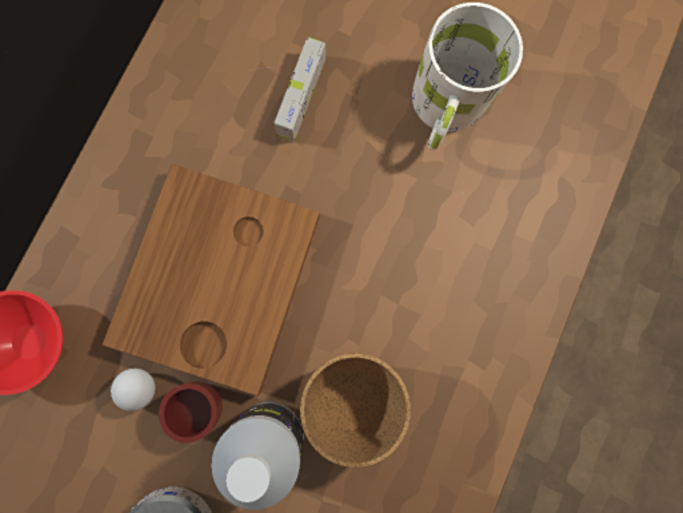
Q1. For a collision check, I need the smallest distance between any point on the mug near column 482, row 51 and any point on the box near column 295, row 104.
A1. 10 cm

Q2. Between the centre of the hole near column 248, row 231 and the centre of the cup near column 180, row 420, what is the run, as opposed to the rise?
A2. 18 cm

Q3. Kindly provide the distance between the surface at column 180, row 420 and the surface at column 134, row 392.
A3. 6 cm

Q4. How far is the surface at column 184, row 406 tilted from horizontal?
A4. 0 deg

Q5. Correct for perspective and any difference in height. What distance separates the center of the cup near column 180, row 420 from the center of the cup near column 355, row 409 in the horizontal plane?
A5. 15 cm

